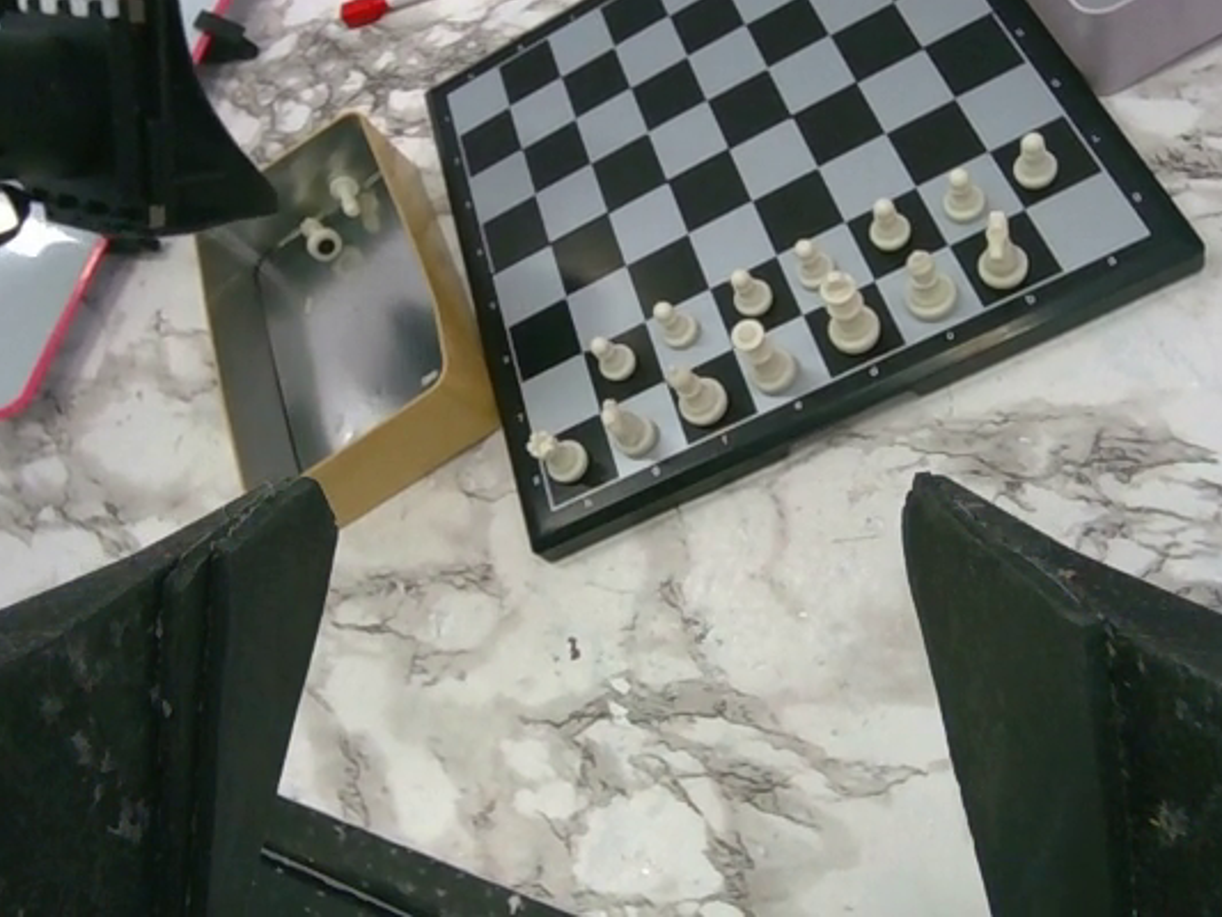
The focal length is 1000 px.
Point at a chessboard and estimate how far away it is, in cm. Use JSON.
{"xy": [753, 104], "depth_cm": 45.8}
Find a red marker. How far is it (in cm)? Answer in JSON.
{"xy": [361, 10], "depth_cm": 61.9}
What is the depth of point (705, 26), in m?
0.49
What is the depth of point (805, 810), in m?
0.35
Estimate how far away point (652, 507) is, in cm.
40.7
